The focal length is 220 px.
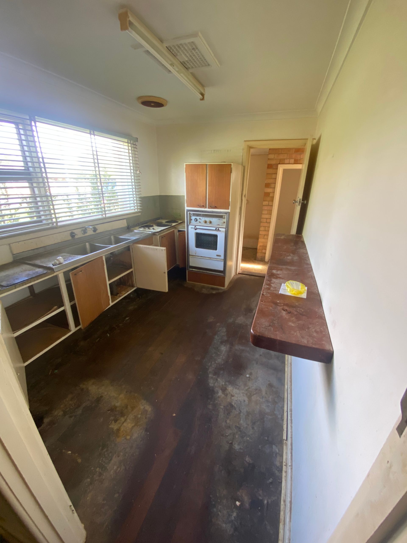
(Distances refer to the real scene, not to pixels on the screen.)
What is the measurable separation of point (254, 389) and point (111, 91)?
338 centimetres

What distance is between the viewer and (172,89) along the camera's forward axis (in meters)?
2.31

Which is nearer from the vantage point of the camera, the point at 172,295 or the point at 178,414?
the point at 178,414

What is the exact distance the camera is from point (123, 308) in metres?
2.87

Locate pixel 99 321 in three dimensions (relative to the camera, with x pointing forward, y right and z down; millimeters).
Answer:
(2598, -1247, 598)

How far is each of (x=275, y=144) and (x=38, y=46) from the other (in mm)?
2698

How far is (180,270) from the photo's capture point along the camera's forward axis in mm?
4086

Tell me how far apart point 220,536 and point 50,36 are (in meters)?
3.17

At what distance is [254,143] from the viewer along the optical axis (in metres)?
3.19

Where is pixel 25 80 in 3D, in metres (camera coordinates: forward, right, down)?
(1.91, -1.58, -1.69)

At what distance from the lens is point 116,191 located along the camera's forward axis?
3.11 m

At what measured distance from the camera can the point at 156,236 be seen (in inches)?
128

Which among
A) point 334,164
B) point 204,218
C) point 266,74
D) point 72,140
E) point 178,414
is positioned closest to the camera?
point 334,164

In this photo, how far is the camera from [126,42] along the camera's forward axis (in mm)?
1534

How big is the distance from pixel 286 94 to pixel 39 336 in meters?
3.58

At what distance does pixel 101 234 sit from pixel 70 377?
1.74 m

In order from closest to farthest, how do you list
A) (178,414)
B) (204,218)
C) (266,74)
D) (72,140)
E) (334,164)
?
(334,164)
(178,414)
(266,74)
(72,140)
(204,218)

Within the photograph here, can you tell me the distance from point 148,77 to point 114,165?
1250 mm

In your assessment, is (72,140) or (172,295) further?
(172,295)

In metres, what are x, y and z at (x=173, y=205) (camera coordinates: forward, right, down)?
(4.06, -0.56, -1.25)

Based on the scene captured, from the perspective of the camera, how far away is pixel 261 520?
111 cm

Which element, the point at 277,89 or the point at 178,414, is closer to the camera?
the point at 178,414

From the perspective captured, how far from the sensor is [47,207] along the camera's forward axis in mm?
2244
